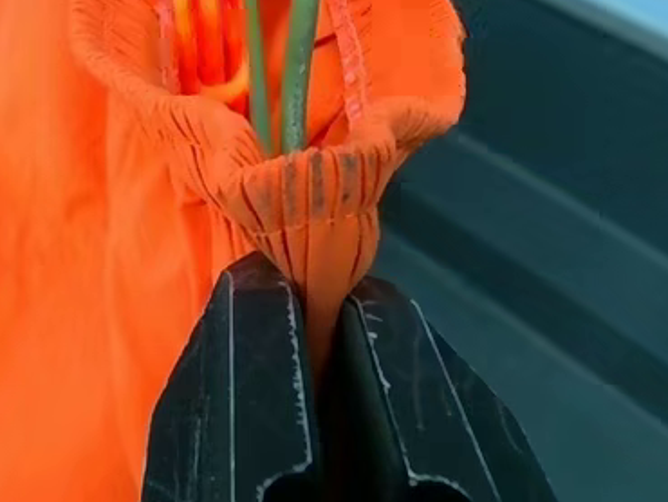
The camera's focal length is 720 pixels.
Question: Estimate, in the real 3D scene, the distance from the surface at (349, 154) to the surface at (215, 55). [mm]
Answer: 56 mm

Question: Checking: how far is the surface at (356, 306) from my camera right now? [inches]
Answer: 3.0 in

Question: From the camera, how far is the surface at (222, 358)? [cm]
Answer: 6.8 cm

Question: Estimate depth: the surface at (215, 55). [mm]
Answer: 123 mm

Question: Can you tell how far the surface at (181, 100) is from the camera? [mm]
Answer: 93 mm

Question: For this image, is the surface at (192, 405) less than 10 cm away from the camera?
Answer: yes

